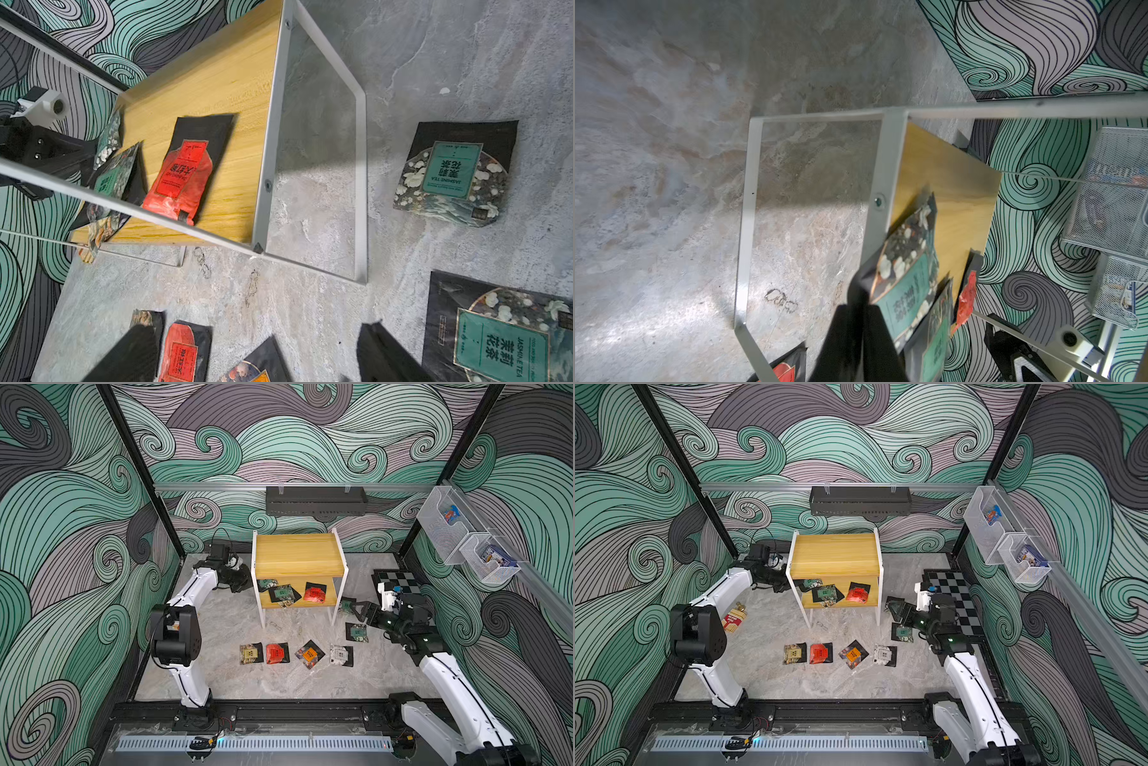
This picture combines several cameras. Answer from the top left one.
Operator: Does the teal-labelled sachet @ (454,172) appear on the right-hand side relative to the gripper? True or false?
Robot: True.
Operator: How far away along the pointing direction is the teal-labelled sachet @ (454,172) from the gripper fingertips? A rough figure will do. Spell it out.
Robot: One hundred sixty-three millimetres.
